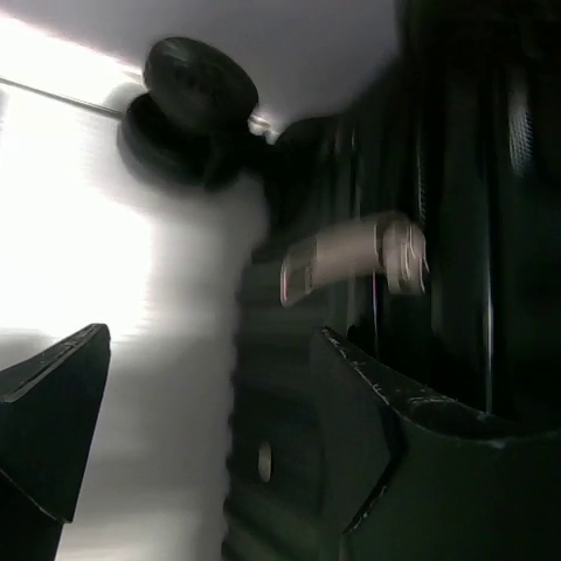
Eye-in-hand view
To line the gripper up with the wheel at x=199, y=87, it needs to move 0.6 centimeters to the left.
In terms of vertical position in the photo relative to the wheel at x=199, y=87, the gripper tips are further down.
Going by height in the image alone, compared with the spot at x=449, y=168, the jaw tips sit lower.
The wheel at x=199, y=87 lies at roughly 19.6 centimeters from the camera.
